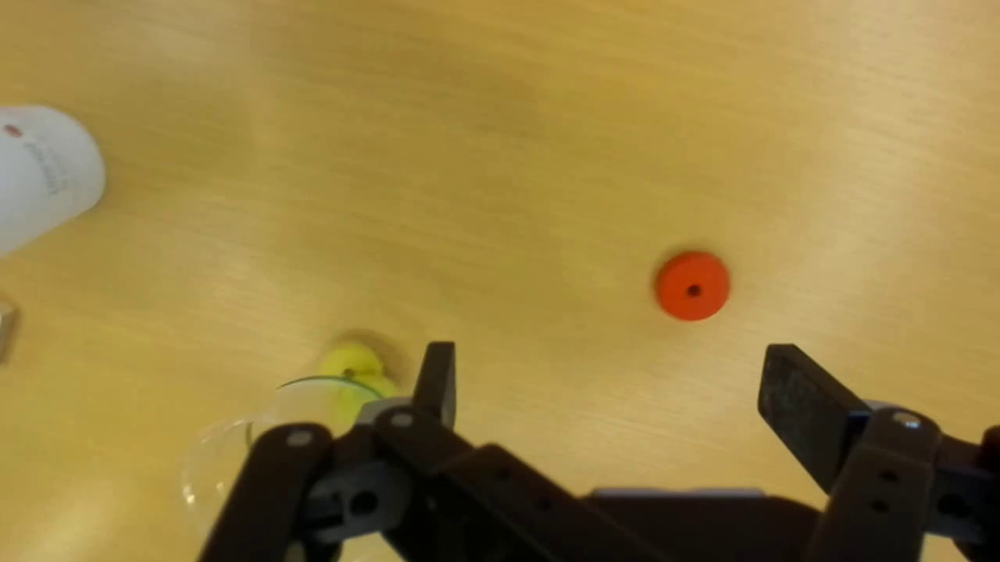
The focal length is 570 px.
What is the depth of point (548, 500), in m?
0.086
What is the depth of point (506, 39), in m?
0.270
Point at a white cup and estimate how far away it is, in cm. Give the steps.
Location: (50, 154)
Endpoints: (52, 109), (52, 228)
Apparent size = 228 − 109 = 119 px
Physical size ≈ 6.3 cm
Depth = focal length × physical size / apparent size = 570 × 6.3 / 119 = 30.2 cm
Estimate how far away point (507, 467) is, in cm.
9.3
